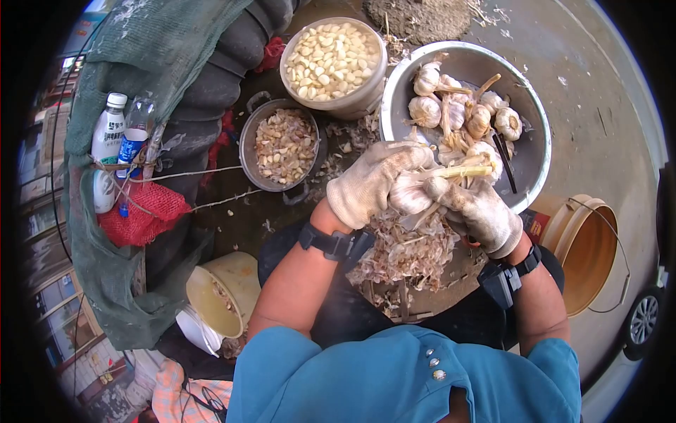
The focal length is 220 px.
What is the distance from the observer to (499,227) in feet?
0.616

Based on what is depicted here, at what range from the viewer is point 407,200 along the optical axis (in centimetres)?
21.9

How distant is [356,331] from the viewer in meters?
0.356

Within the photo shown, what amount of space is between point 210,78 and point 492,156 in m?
0.569

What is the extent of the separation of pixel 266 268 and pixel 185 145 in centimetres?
36.2

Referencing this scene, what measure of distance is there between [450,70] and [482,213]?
323mm

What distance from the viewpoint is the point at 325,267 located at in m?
0.259

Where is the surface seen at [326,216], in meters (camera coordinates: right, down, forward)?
(-0.021, 0.001, 0.240)

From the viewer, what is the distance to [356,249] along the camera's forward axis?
0.972 feet

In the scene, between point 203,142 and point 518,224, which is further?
point 203,142

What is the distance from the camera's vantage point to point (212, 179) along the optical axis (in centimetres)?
82.3

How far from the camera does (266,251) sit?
0.320 m

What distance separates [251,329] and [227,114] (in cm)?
80.2

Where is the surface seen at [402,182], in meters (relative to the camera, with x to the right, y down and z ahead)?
(0.058, -0.034, 0.214)

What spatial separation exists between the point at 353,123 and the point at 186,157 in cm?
51.9

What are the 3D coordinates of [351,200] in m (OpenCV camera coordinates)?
(0.007, -0.015, 0.226)

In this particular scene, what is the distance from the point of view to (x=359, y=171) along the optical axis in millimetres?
221

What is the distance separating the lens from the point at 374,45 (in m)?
0.389

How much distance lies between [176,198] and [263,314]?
259 millimetres

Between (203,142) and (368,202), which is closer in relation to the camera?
(368,202)
